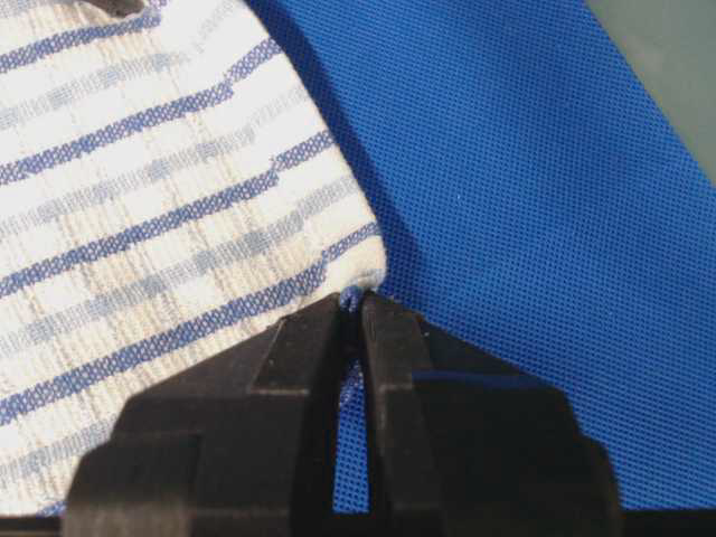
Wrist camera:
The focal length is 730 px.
<question>How far is point (322, 75) from where the picture was taken? Report lengths in inches.</question>
<answer>7.7 in.</answer>
<question>How long would a straight line from point (19, 212) to point (48, 358) be? Report lengths in inches.</question>
<answer>1.5 in.</answer>
<question>I'm wondering how far point (376, 135) is from point (322, 75). Report lengths in inches.</question>
<answer>0.9 in.</answer>
<question>How far back from the lens is point (472, 140)? Report lengths in inches.</question>
<answer>7.7 in.</answer>
<question>depth of point (191, 145)
Report lengths in inches.</question>
<answer>7.3 in.</answer>
